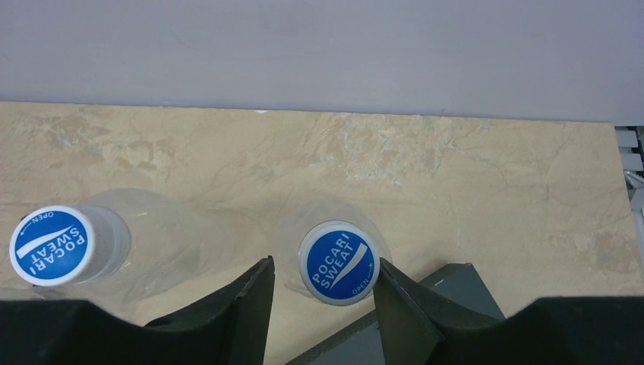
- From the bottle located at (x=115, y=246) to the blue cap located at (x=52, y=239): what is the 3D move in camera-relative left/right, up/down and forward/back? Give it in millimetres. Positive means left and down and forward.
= [13, -5, -14]
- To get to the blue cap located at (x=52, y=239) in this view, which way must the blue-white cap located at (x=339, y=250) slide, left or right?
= left
